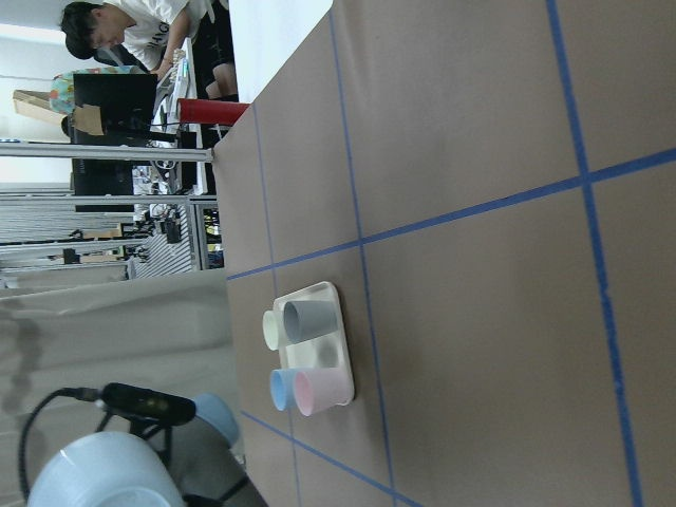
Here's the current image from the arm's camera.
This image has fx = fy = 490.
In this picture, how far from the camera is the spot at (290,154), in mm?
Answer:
1005 millimeters or so.
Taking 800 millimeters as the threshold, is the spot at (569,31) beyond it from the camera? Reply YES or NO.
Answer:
NO.
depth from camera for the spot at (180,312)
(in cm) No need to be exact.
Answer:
Looks like 195 centimeters.
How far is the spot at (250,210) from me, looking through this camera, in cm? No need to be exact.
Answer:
Roughly 125 centimeters from the viewpoint.
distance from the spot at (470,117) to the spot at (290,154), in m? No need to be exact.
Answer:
0.51 meters
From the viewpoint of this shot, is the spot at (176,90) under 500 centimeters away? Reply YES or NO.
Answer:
YES.
